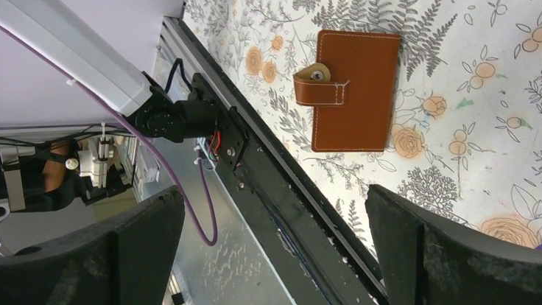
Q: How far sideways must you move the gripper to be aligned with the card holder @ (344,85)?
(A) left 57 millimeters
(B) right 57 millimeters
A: (B) right 57 millimeters
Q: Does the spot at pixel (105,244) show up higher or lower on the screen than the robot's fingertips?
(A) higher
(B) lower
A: (B) lower
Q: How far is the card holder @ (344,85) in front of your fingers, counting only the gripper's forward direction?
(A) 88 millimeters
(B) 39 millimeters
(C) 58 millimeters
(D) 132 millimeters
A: (D) 132 millimeters
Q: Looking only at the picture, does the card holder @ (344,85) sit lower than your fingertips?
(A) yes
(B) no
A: (B) no
